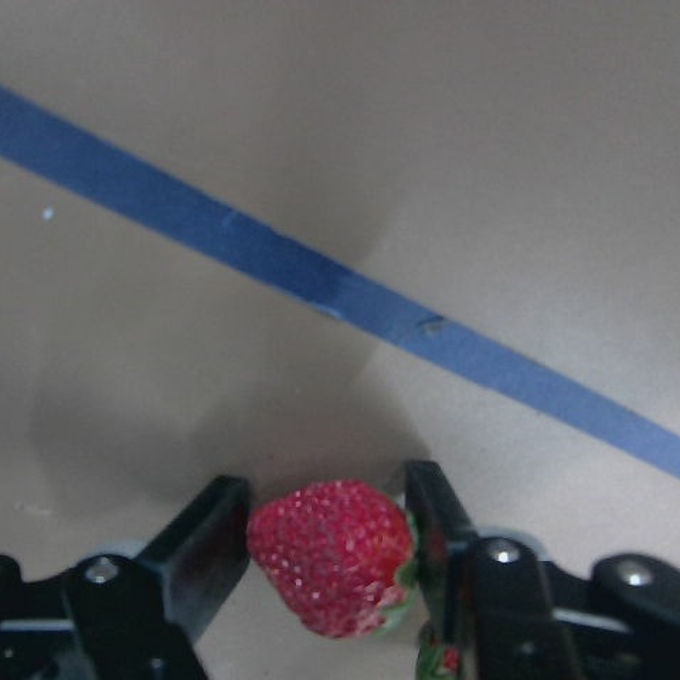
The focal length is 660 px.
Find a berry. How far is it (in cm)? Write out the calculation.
Pixel: (333, 544)
Opposite edges: (307, 486), (369, 632)
Apparent size = √((369 − 307)² + (632 − 486)²) = 159 px
Physical size ≈ 3.1 cm
Depth = focal length × physical size ÷ apparent size = 660 × 3.1 ÷ 159 = 12.9 cm
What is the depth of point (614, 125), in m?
0.112
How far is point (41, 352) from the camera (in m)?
0.118
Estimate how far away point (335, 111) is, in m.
0.103
